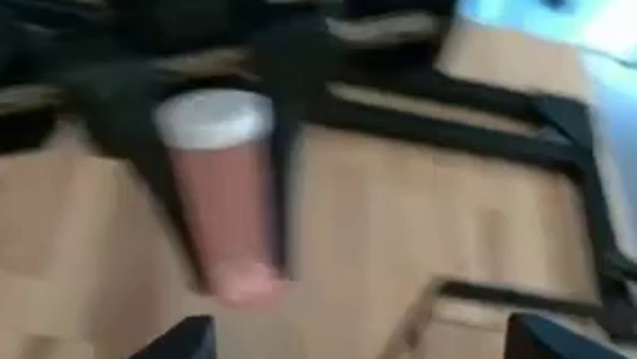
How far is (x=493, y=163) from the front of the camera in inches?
25.08

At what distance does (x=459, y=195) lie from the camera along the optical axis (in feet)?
1.985

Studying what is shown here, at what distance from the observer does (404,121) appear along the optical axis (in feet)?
2.053

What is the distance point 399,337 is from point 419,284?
0.166 feet

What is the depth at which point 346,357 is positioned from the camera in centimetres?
48.7

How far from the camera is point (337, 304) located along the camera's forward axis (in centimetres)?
51.1

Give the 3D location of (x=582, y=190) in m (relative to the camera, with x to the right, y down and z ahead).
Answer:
(0.228, 0.010, 0.629)

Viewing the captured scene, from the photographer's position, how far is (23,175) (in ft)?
1.691

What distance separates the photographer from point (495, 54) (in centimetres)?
71.9

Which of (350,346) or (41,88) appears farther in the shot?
(350,346)

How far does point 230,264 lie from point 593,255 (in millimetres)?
438

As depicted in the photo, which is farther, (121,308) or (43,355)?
(121,308)

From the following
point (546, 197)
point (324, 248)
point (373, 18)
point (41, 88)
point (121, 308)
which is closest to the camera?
point (41, 88)

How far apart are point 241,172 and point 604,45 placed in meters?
2.348

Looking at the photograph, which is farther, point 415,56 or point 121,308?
point 121,308

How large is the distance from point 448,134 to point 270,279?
16.22 inches

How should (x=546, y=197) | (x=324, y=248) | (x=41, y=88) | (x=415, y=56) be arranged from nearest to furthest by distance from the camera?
(x=41, y=88)
(x=415, y=56)
(x=324, y=248)
(x=546, y=197)

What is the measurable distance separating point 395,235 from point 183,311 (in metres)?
0.177

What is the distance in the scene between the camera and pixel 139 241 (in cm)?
50.5

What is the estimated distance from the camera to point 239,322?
1.588ft

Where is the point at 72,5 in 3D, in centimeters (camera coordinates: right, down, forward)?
(-20.6, -14.5, 60.7)

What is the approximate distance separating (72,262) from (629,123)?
1.980 metres

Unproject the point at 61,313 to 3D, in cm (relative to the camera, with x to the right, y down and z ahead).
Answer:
(-16.6, 8.7, 45.8)
